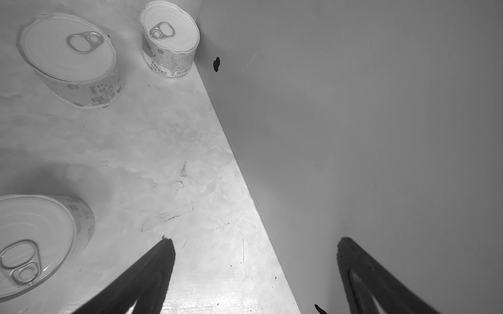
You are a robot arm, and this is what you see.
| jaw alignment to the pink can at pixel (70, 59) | Left: 187 mm and up: 84 mm |
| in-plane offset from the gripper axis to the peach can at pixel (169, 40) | Left: 112 mm and up: 104 mm |
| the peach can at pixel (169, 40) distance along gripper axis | 216 mm |
